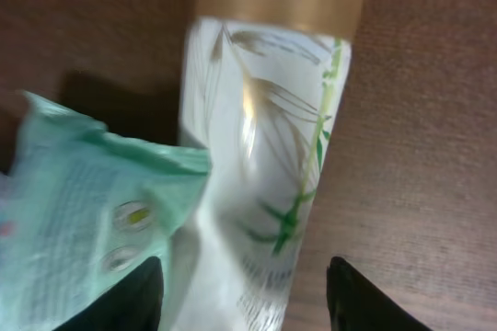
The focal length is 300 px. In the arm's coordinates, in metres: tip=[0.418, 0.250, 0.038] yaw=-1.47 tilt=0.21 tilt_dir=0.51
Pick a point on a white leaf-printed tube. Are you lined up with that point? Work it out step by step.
White leaf-printed tube: at (266, 63)
Going straight down, the gripper lands at: (240, 268)
Gap right in the picture ≈ 0.006 m
Gap up in the picture ≈ 0.064 m
Picture right, in the arm's axes = (cos(yaw), sin(yaw)) = (cos(-1.47), sin(-1.47)) = (0.101, -0.995)
Picture up, in the arm's axes = (-sin(yaw), cos(yaw)) = (0.995, 0.101)
Move = gap right · picture right + gap up · picture up = 0.006 · (0.101, -0.995) + 0.064 · (0.995, 0.101) = (0.064, 0.000) m
Goal = tip + move = (0.418, 0.250) + (0.064, 0.000) = (0.482, 0.250) m
Distance to move = √(0.064² + 0.000²) = 0.064 m
Lined up (within 0.02 m)? 0.064 ≥ 0.02, so no
